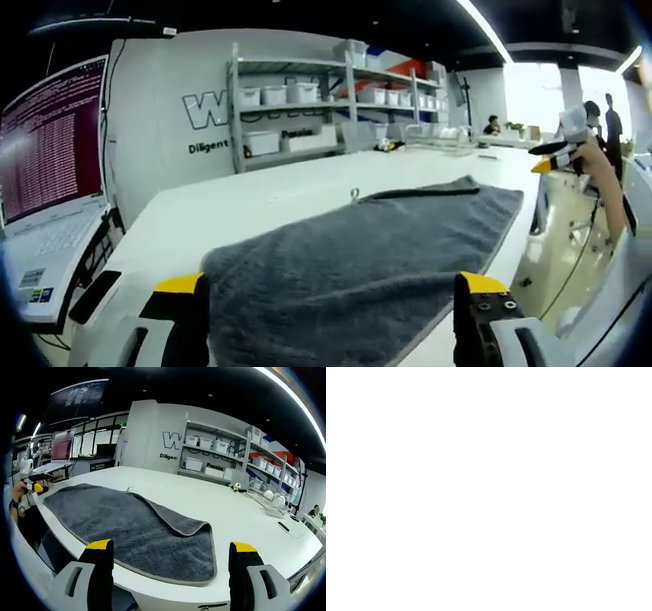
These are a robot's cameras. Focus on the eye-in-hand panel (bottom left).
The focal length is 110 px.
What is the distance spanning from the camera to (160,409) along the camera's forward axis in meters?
2.38

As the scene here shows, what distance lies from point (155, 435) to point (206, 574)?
3073mm

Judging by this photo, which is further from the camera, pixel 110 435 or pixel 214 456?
pixel 110 435

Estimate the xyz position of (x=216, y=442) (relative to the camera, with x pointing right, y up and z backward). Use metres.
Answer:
(1.006, 1.104, -1.949)

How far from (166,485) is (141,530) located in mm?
506

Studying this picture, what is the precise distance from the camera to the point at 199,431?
95.15 inches

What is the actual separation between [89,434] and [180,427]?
4202 mm

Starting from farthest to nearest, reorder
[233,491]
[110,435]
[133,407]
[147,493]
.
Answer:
[110,435] > [133,407] > [233,491] > [147,493]

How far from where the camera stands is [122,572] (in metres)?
0.15

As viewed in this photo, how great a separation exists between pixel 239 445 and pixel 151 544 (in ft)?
10.50

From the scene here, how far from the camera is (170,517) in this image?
0.35 meters

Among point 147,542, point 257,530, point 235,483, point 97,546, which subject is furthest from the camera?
point 235,483

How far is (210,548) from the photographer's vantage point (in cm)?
24.2

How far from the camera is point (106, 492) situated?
458mm

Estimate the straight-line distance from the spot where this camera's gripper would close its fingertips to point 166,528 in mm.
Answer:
182

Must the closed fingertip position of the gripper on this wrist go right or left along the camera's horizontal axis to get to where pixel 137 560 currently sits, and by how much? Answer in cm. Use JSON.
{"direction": "left", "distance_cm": 7.5}

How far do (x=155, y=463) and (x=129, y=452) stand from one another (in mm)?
803

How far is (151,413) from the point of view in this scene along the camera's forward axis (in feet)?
7.71

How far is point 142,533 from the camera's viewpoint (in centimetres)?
26.1

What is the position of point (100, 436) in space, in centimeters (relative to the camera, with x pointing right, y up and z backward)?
(-286.8, 240.4, -335.7)

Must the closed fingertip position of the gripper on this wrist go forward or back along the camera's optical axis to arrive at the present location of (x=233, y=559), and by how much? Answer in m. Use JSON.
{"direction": "back", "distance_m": 0.054}

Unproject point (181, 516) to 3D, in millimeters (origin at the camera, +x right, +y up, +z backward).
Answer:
(44, -79, -365)

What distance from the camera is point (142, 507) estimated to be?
15.57 inches

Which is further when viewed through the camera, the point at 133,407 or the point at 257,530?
the point at 133,407

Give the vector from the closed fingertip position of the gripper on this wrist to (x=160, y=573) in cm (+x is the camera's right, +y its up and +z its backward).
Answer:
(-2.8, -9.6, -3.6)

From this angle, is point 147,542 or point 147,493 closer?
point 147,542

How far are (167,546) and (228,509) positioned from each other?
43.8cm
